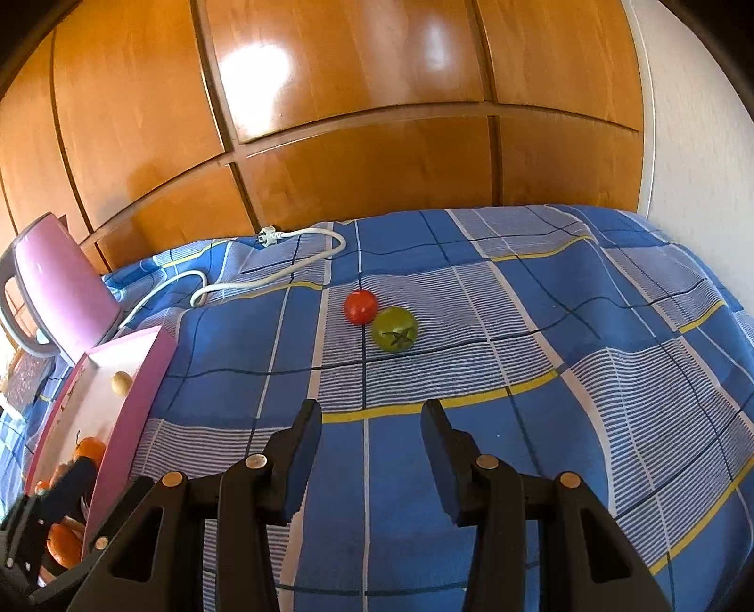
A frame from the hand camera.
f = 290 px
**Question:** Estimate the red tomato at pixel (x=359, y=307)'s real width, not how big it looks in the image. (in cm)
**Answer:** Roughly 2.9 centimetres.

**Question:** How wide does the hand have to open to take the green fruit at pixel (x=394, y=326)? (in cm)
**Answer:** Roughly 3.3 centimetres.

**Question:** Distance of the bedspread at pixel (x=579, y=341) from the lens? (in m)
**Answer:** Roughly 0.169 metres.

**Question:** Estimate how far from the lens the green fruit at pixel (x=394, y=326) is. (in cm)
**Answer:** Roughly 19.9 centimetres.

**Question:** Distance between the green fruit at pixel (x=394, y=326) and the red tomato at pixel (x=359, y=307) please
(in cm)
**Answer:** Roughly 4.7 centimetres.

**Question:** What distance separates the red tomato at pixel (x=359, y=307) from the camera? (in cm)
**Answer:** Roughly 23.5 centimetres.

